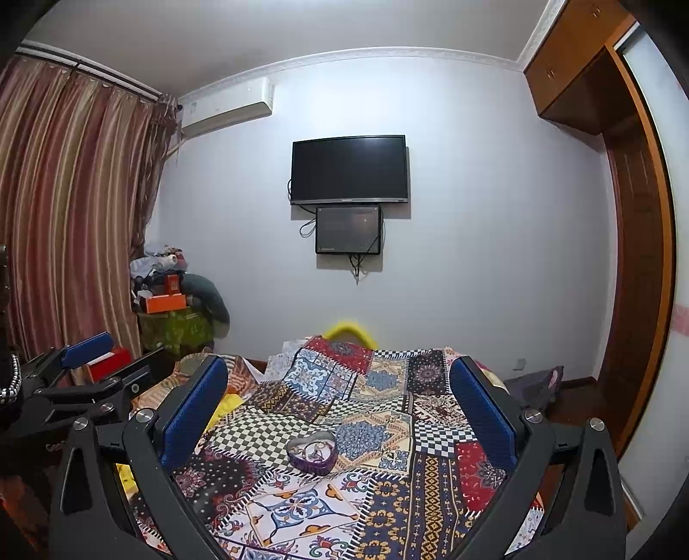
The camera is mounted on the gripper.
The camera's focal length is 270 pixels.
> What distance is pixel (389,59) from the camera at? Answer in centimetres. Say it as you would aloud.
One hundred forty-two centimetres
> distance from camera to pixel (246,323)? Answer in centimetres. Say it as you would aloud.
One hundred eighty-six centimetres
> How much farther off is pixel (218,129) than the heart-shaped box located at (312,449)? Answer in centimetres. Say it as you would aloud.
One hundred thirty-two centimetres
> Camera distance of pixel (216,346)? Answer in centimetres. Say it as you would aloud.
One hundred ninety-five centimetres
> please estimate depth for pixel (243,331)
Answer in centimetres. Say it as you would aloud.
One hundred eighty-seven centimetres
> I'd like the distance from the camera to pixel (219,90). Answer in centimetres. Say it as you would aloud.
One hundred sixty-seven centimetres
